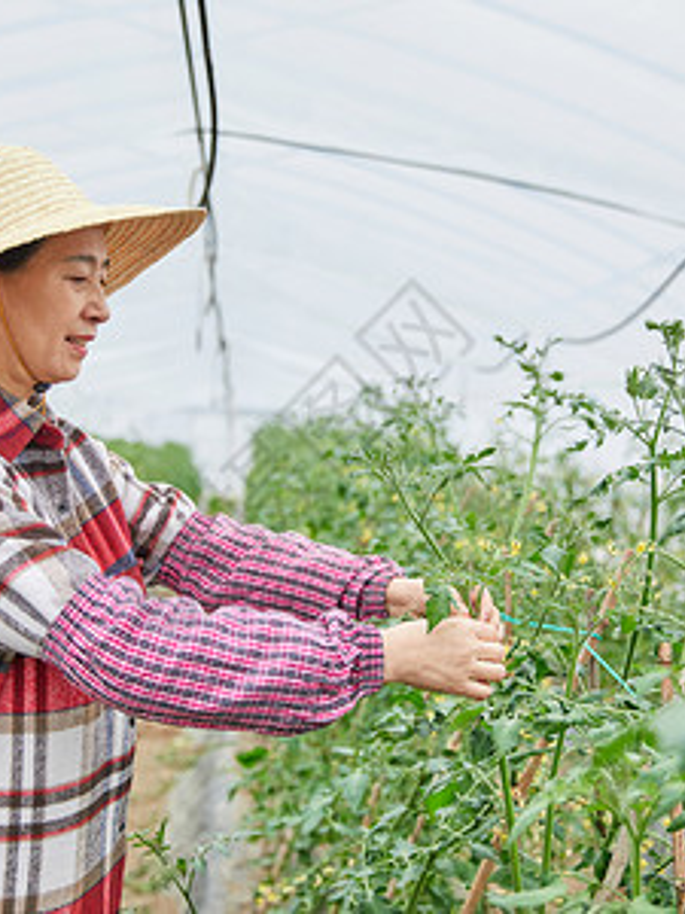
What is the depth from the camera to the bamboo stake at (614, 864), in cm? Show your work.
Edges: (625, 827), (594, 909)
Actual size across the view ≈ 7.2 cm
Apparent size = √((625 − 594)² + (909 − 827)²) = 88 px
Focal length ≈ 1060 px
Depth = focal length × actual size / apparent size = 1060 × 7.2 / 88 = 86.7 cm
